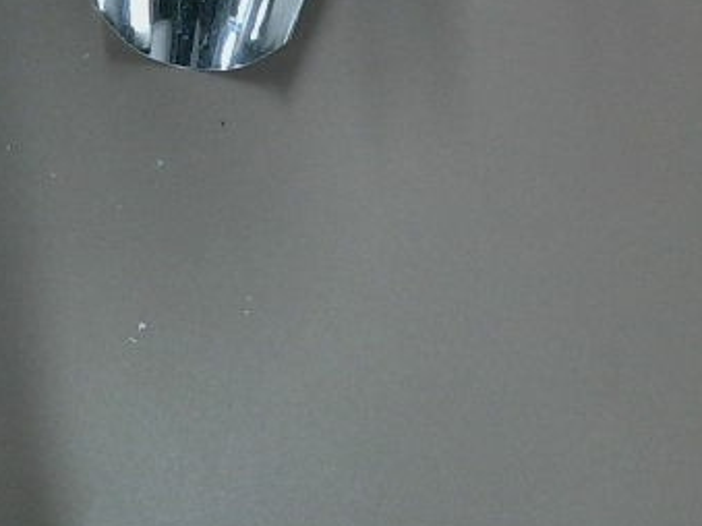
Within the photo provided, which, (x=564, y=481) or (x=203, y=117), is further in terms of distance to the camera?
(x=564, y=481)

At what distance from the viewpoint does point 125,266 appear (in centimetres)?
34.7

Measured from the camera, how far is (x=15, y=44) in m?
0.333

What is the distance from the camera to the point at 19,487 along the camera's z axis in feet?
1.143

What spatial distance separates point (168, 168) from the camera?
1.137ft

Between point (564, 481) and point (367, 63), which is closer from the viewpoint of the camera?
point (367, 63)

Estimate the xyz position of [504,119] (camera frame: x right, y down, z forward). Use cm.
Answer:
(5.8, -5.5, 36.6)

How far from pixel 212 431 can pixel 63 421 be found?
5.5 cm

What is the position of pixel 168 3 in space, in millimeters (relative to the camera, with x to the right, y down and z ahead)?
(-64, -91, 326)

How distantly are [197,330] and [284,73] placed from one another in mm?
100

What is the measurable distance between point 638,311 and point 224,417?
0.162m

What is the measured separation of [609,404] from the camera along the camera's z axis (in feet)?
1.257

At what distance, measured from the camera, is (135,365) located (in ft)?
1.152

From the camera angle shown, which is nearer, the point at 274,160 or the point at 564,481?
the point at 274,160

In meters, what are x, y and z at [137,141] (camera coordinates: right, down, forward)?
(-0.078, -0.044, 0.344)

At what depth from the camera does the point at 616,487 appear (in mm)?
387

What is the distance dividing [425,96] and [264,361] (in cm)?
11.6

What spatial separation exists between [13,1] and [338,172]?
0.135m

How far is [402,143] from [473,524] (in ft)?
0.479

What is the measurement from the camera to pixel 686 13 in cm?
37.4

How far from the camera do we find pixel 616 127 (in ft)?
1.225
